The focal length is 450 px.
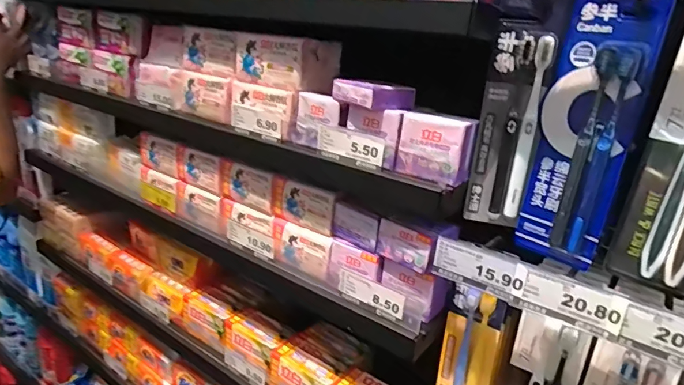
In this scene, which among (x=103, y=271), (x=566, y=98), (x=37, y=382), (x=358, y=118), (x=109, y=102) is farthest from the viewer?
(x=37, y=382)

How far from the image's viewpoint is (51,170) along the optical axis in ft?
3.245

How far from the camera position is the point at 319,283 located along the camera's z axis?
59.0cm

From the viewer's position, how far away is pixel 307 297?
34.16 inches

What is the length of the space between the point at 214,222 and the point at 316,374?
0.273 m

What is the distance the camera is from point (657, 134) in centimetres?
37.2

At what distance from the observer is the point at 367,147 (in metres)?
0.500

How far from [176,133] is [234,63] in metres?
0.175

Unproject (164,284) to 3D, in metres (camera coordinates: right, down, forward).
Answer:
(-0.334, 0.173, 0.850)

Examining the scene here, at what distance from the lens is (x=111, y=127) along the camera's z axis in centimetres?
85.3

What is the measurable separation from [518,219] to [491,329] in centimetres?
13.9

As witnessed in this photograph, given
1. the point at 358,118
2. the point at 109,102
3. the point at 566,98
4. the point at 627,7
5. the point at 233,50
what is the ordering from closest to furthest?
the point at 627,7 < the point at 566,98 < the point at 358,118 < the point at 233,50 < the point at 109,102

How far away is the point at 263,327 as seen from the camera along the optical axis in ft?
2.435

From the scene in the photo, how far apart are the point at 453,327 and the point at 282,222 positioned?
10.18 inches

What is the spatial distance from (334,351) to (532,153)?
431 mm

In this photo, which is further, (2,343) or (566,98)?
(2,343)

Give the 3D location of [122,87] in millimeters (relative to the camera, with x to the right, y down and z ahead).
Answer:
(-377, -180, 777)

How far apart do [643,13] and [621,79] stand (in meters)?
0.053

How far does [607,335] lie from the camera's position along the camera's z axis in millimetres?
386

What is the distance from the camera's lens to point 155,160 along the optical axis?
740 millimetres

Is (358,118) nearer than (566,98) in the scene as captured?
No

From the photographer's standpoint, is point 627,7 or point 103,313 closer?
point 627,7

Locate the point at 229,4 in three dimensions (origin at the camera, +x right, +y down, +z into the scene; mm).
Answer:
(-135, -226, 544)
